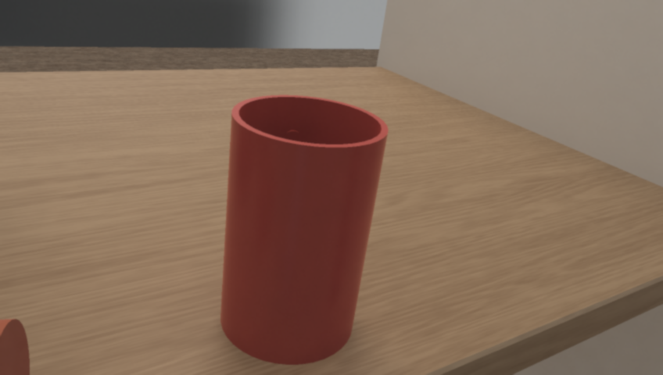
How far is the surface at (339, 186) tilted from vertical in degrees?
~0°
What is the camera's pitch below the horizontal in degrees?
~25°
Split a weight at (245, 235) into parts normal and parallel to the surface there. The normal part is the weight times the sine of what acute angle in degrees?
~0°
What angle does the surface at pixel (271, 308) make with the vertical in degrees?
~0°
